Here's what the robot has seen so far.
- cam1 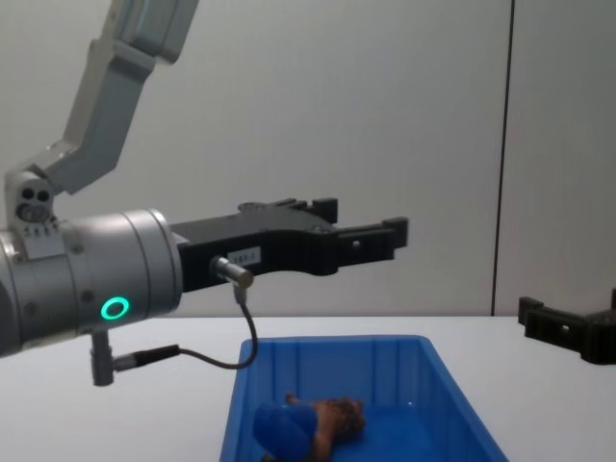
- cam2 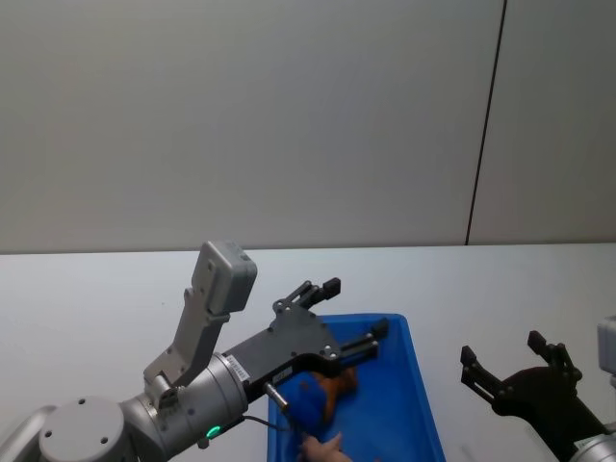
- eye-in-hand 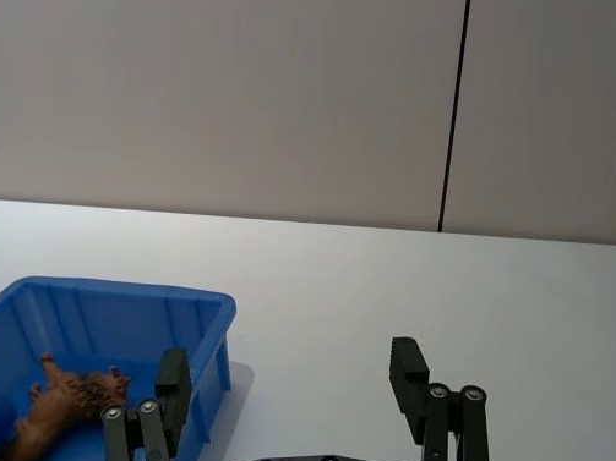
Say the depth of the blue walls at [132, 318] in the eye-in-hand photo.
About 35.1 cm.
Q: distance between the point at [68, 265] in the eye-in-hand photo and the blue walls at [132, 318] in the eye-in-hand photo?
About 20.2 cm.
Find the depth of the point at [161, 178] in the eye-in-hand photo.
About 59.0 cm.
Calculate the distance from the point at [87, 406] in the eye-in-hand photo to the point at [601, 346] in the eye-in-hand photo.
About 39.1 cm.
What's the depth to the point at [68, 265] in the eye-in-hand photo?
About 50.4 cm.
